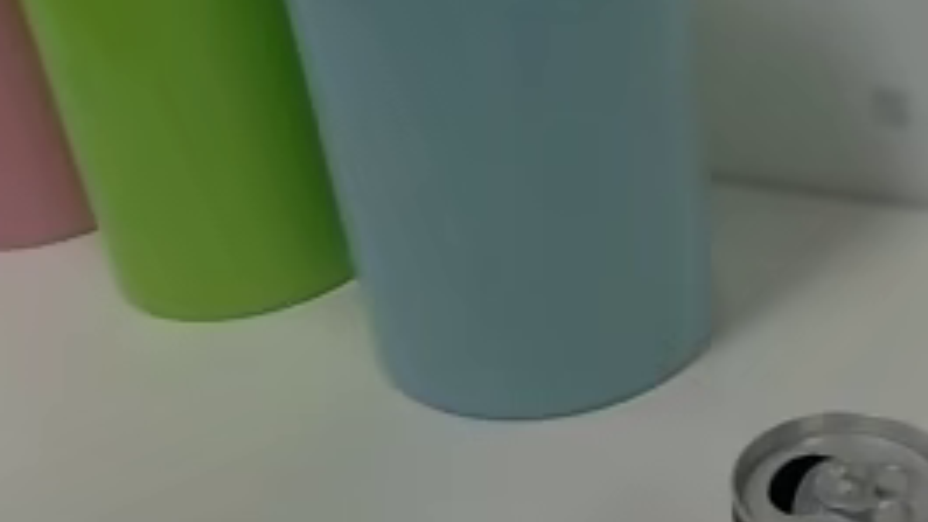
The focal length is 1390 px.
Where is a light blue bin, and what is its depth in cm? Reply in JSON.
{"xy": [492, 36], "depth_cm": 46.9}
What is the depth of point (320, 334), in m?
0.627
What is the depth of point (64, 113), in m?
0.642
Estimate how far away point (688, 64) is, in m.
0.522
